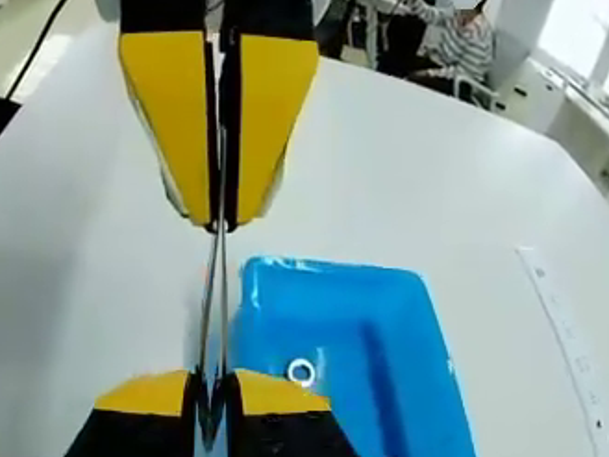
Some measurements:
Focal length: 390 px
Operator: How far does the camera sit from the surface at x=526, y=93?
Robot: 281.2 centimetres
Operator: Which is nearer in depth, the surface at x=71, y=39 or the surface at x=524, y=108?
Robot: the surface at x=71, y=39
Operator: depth of the surface at x=428, y=195
Robot: 44.5 centimetres
Operator: What depth does the camera see the surface at x=6, y=256 at?
Robot: 20.4 centimetres
Operator: Could you estimate how far the surface at x=417, y=97 is from the camera?
Robot: 70.1 centimetres
Operator: Find the distance between the surface at x=193, y=171 and the camera.
Robot: 8.6 centimetres
Operator: What is the true 3D distance from the surface at x=526, y=93 to the surface at x=71, y=39?
Robot: 350.5 centimetres
